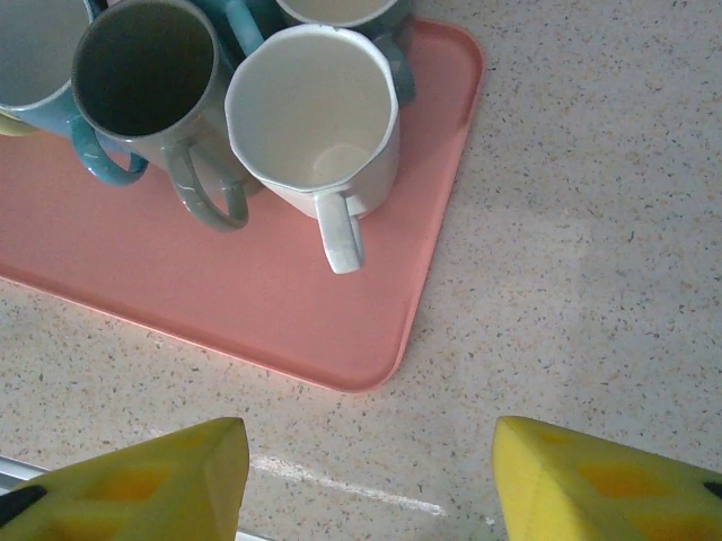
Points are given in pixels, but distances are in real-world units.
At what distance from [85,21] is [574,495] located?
1.064 feet

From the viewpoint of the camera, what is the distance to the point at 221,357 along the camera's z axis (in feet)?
1.039

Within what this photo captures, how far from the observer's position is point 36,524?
56 mm

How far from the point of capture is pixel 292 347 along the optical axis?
0.309m

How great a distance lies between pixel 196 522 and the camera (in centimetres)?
6.7

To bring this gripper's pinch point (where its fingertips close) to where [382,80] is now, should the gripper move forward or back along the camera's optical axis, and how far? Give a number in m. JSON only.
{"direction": "forward", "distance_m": 0.118}

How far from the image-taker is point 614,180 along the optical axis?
0.976 ft

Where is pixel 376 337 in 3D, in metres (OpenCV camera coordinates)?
(0.009, 0.043, 0.302)

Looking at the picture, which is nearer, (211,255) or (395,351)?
(395,351)

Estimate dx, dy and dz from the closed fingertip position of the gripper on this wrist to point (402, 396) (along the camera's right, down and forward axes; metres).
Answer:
(0.025, 0.047, 0.205)

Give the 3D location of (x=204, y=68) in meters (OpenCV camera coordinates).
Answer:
(-0.091, -0.119, 0.252)

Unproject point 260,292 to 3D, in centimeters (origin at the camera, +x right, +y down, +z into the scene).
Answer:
(-7.3, 1.2, 31.6)

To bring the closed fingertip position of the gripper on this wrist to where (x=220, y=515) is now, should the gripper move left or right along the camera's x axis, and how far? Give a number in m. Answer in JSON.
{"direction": "left", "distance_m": 0.027}

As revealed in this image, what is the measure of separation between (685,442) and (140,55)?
0.400 metres

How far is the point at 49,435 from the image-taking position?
32.6 cm

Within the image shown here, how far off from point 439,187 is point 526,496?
254mm

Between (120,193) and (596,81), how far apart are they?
360mm

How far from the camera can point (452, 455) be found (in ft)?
0.950

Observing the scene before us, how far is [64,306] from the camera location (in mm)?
337

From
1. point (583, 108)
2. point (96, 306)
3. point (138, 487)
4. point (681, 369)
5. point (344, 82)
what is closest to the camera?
point (138, 487)

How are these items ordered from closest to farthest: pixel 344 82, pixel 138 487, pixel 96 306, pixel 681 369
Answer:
pixel 138 487
pixel 344 82
pixel 681 369
pixel 96 306

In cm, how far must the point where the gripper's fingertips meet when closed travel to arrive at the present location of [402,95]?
20.4

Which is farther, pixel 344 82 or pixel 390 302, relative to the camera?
pixel 390 302

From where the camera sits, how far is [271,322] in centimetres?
31.3

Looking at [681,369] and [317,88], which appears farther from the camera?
[681,369]

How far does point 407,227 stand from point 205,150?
14.0 centimetres

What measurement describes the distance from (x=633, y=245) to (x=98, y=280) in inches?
15.11
